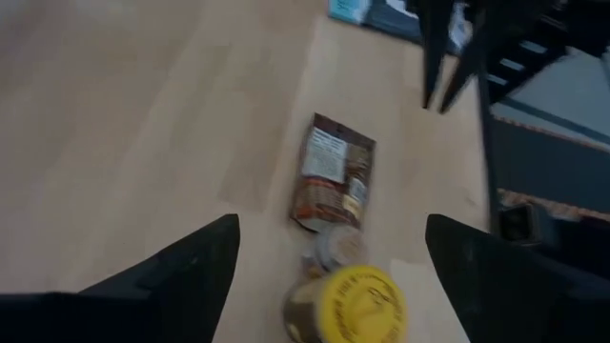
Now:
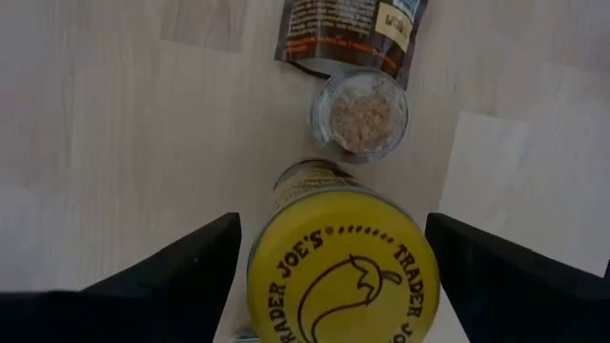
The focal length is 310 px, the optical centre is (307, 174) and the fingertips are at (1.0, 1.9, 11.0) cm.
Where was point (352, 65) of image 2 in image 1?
[332, 223]
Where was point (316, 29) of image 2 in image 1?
[312, 204]
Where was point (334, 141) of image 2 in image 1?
[332, 257]
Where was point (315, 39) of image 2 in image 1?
[312, 209]
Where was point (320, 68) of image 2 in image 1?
[313, 224]
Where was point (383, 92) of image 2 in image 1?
[355, 234]
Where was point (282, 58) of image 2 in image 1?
[292, 217]
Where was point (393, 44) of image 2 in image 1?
[352, 215]
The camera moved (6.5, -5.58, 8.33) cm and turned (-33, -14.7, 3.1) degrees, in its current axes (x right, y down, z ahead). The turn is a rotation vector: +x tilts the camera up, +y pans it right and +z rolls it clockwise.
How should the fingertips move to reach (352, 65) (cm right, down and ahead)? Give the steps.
In image 1: (332, 223)
Lens distortion: small
Corrected for the turn = (332, 223) rotated by (33, 14.7, -3.1) degrees = (422, 28)
Parallax in x = 422 - 352 = 70 px
Pixels from centre = 422 - 307 = 115 px
Depth = (focal length * move right - pixels from centre * move ahead) / parallax = (310 * 6.5 - 115 * 8.33) / 70 = (2015 - 957.95) / 70 = 1057.05 / 70 = 15.1 cm
Right of the camera = (x - centre x) * depth / focal length = (352 - 307) * 15.1 / 310 = 2.2 cm
Down from the camera = (y - centre y) * depth / focal length = (65 - 174) * 15.1 / 310 = -5.3 cm
From the fingertips = (right, down, depth) - fingertips = (2.2, -5.3, 15.1) - (1.0, 1.9, 11.0) = (1.2, -7.2, 4.1) cm
Between the fingers? no
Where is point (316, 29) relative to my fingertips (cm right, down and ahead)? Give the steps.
In image 1: (312, 204)
Lens distortion: small
Corrected for the turn = (312, 204) rotated by (33, 14.7, -3.1) degrees = (398, 6)
Parallax in x = 398 - 316 = 82 px
Pixels from centre = 398 - 307 = 91 px
Depth = (focal length * move right - pixels from centre * move ahead) / parallax = (310 * 6.5 - 91 * 8.33) / 82 = (2015 - 758.03) / 82 = 1256.97 / 82 = 15.3 cm
Right of the camera = (x - centre x) * depth / focal length = (316 - 307) * 15.3 / 310 = 0.4 cm
Down from the camera = (y - centre y) * depth / focal length = (29 - 174) * 15.3 / 310 = -7.2 cm
From the fingertips = (right, down, depth) - fingertips = (0.4, -7.2, 15.3) - (1.0, 1.9, 11.0) = (-0.6, -9.1, 4.3) cm
Between the fingers? no
